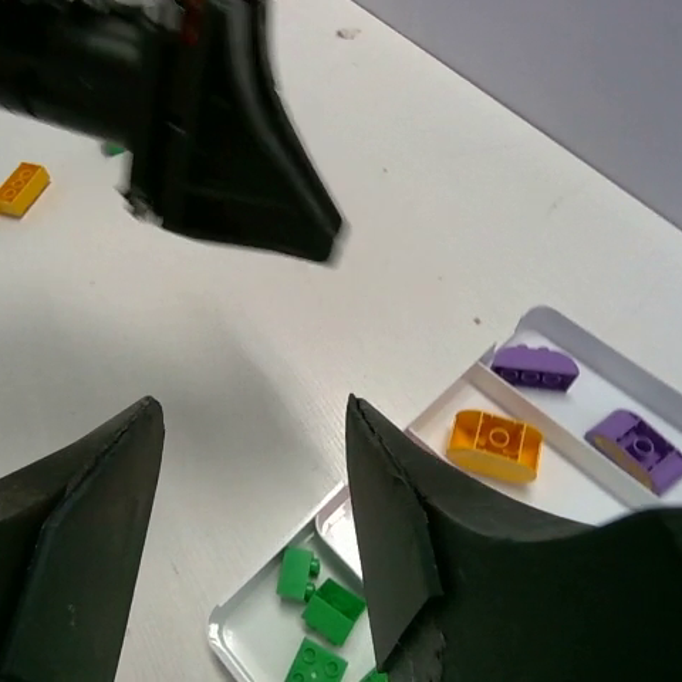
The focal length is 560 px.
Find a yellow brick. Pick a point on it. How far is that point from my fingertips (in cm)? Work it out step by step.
Where the fingertips would meet: at (253, 411), depth ≈ 14.9 cm
Yellow brick: at (29, 181), depth ≈ 63.2 cm
Ahead = object depth − fingertip depth = 63.2 − 14.9 = 48.3 cm
Right of the fingertips ≈ -27.8 cm
Down from the fingertips ≈ -20.9 cm
Straight-line distance = √(ahead² + right² + down²) = √(48.3² + (-27.8)² + (-20.9)²) = 59.5 cm
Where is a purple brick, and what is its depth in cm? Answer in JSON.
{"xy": [623, 436], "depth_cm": 40.7}
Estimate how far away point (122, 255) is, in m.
0.584
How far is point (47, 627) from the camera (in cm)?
7.6
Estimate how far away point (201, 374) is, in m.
0.498
